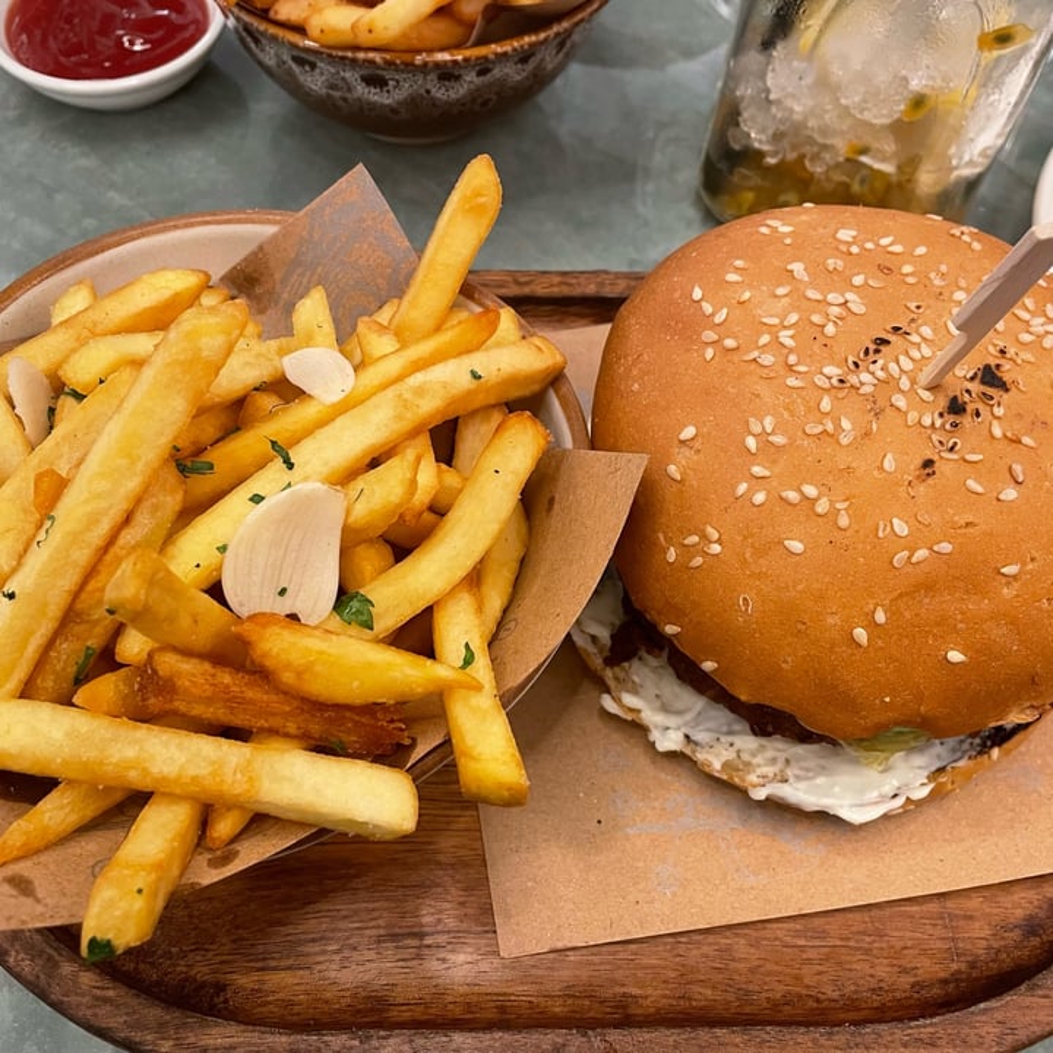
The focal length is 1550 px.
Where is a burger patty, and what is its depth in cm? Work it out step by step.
Location: (718, 693)
Endpoints: (610, 647), (1008, 740)
Apparent size = √((1008 − 610)² + (740 − 647)²) = 409 px
Physical size ≈ 9.2 cm
Distance = focal length × physical size ÷ apparent size = 1550 × 9.2 ÷ 409 = 34.9 cm
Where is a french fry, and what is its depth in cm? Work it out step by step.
Location: (367, 439)
Endpoints: (163, 553), (546, 340)
Apparent size = √((546 − 163)² + (553 − 340)²) = 438 px
Physical size ≈ 8.6 cm
Distance = focal length × physical size ÷ apparent size = 1550 × 8.6 ÷ 438 = 30.4 cm
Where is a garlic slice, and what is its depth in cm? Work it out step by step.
Location: (287, 555)
Endpoints: (246, 616), (328, 486)
Apparent size = √((328 − 246)² + (616 − 486)²) = 154 px
Physical size ≈ 2.9 cm
Distance = focal length × physical size ÷ apparent size = 1550 × 2.9 ÷ 154 = 29.2 cm
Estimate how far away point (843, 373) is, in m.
0.324
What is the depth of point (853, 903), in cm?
34.0
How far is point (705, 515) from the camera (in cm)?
32.4
